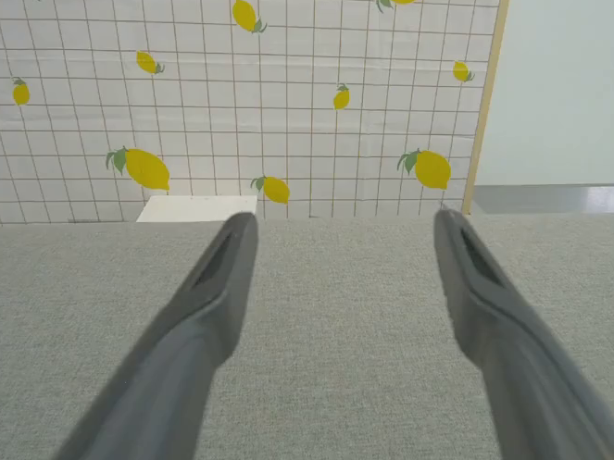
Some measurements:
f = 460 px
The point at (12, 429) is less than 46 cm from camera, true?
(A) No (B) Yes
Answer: B
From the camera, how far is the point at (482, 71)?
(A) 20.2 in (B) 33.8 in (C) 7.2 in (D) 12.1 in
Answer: B
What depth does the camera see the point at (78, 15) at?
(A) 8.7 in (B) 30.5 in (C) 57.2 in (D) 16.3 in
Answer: B
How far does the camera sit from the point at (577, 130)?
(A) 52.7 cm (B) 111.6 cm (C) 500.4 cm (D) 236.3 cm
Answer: B
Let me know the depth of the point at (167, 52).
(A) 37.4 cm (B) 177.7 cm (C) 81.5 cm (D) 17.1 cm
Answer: C
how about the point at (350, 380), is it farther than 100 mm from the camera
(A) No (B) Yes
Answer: B
